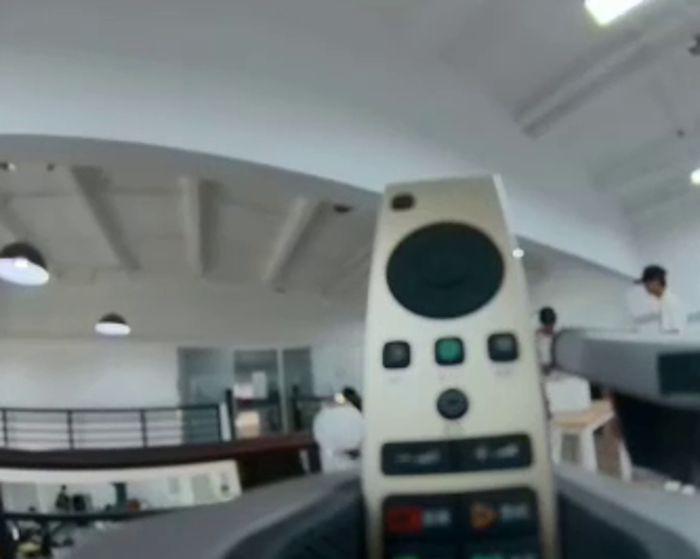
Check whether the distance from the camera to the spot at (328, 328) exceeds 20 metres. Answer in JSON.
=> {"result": false}
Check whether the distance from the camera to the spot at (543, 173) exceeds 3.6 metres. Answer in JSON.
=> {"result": false}
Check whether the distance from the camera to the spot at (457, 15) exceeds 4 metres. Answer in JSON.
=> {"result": false}
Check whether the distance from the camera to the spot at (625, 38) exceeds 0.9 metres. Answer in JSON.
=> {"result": true}
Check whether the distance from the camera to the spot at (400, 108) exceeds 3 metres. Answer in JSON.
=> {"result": false}
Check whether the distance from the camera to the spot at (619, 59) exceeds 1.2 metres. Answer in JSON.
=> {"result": true}
